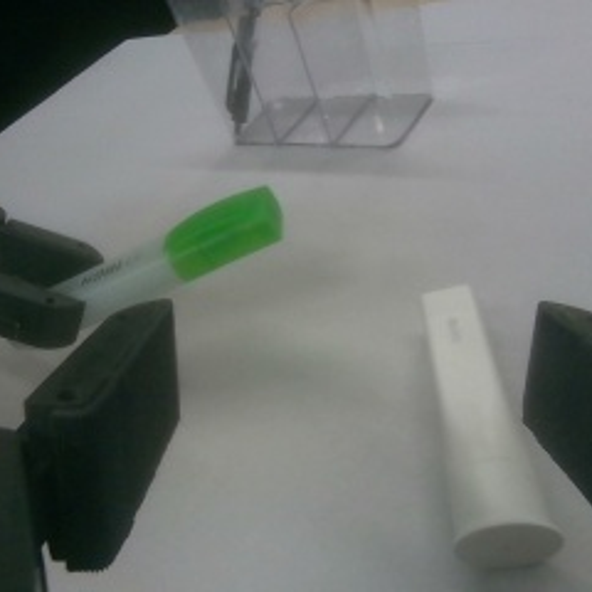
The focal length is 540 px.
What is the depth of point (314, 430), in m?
0.19
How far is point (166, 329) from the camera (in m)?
0.09
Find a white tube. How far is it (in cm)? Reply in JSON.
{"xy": [504, 531], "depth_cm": 13.0}
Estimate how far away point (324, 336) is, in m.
0.22
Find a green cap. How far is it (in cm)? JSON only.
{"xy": [235, 228], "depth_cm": 18.5}
